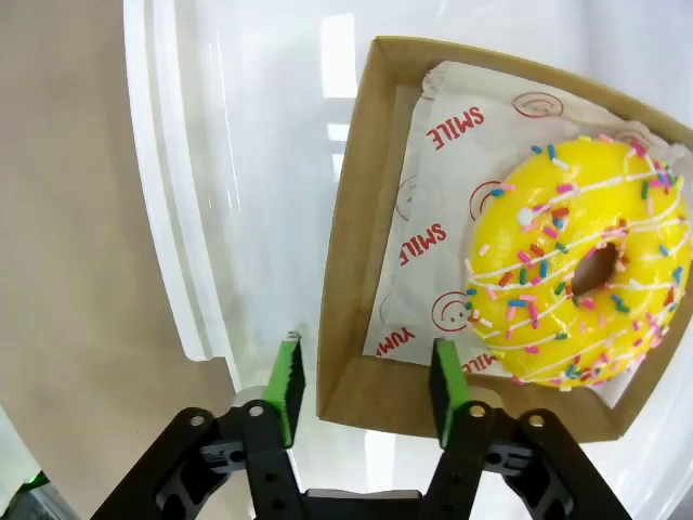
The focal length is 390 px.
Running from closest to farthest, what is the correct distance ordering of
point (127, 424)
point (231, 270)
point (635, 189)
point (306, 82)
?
point (635, 189) < point (306, 82) < point (231, 270) < point (127, 424)

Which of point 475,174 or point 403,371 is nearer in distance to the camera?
point 475,174

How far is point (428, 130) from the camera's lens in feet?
0.404

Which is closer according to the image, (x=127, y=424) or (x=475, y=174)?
(x=475, y=174)

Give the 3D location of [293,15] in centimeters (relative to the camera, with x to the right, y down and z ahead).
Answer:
(-1.8, -8.5, 11.2)

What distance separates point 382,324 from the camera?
153 mm

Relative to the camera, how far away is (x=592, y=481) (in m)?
0.070

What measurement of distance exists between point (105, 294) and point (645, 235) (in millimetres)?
224

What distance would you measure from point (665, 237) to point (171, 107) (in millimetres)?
167

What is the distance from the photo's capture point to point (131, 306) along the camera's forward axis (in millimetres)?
167

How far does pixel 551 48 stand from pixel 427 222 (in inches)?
3.15

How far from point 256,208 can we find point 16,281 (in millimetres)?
165

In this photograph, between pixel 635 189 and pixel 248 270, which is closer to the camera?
pixel 635 189

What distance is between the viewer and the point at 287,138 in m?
0.129

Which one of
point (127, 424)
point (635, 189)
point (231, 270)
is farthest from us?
point (127, 424)

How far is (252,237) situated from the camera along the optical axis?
141mm

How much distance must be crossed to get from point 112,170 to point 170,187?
0.049 metres

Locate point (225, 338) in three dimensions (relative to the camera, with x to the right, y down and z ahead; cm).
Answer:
(-4.7, 2.6, 14.3)

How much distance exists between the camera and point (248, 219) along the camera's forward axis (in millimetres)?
139

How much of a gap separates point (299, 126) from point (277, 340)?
84 millimetres

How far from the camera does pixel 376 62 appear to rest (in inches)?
4.06

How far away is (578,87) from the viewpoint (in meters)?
0.096

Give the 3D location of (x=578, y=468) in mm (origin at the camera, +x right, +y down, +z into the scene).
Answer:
(56, 48, 75)
